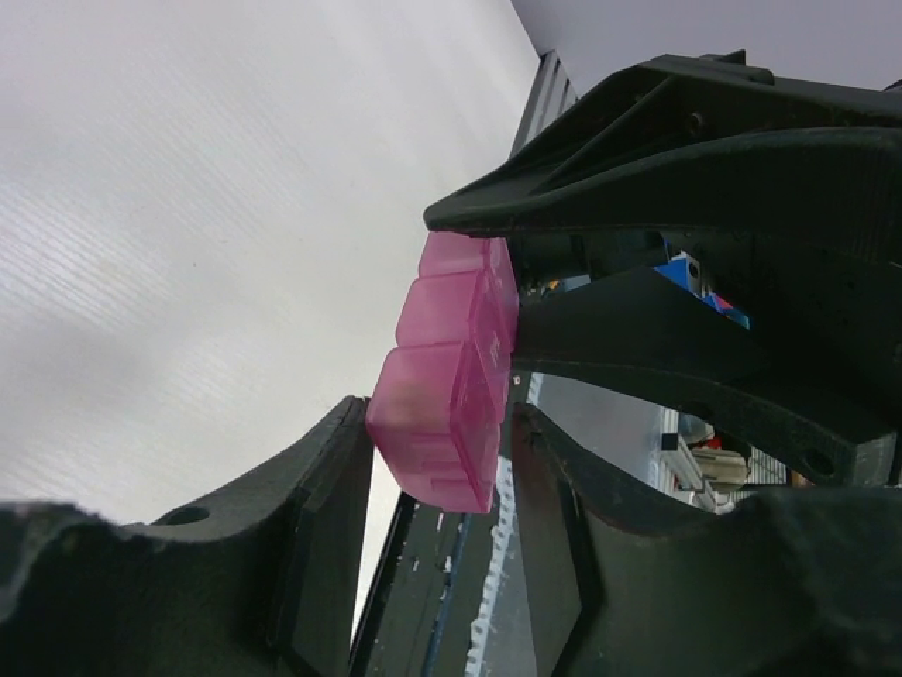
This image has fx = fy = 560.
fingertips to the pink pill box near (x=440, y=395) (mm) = 30
